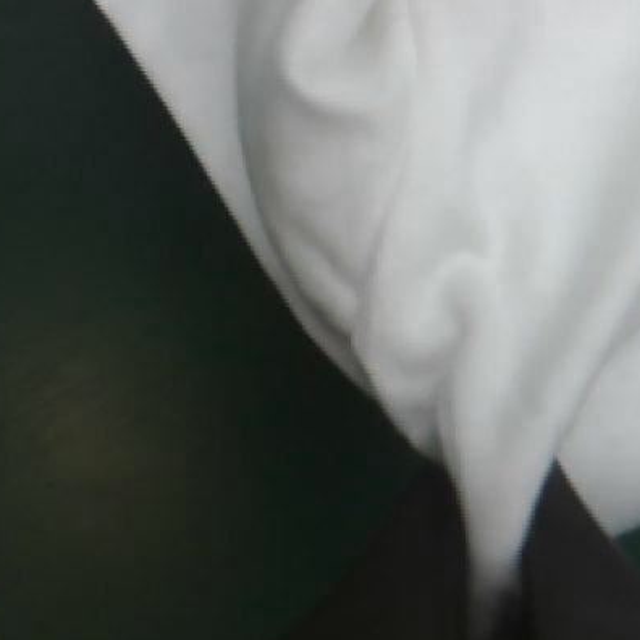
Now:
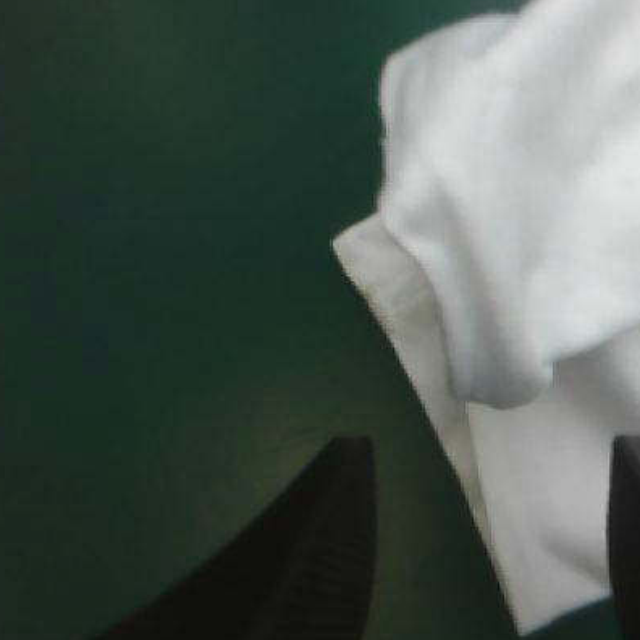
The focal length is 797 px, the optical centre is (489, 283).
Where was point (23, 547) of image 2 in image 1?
out of view
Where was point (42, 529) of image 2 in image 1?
out of view
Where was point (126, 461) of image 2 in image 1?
out of view
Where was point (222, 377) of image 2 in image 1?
out of view
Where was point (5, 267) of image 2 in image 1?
out of view
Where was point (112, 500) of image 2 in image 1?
out of view
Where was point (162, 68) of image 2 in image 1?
out of view
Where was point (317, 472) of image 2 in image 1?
on the gripper
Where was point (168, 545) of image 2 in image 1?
out of view
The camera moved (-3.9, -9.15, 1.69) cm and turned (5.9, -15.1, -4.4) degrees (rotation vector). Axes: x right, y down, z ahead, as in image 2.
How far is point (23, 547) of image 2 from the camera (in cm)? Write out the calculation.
Same point in image 1: out of view, so can't triangulate
Depth by eye ≈ 21.1 cm
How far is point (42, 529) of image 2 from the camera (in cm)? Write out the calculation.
Same point in image 1: out of view, so can't triangulate
Depth by eye ≈ 21.0 cm
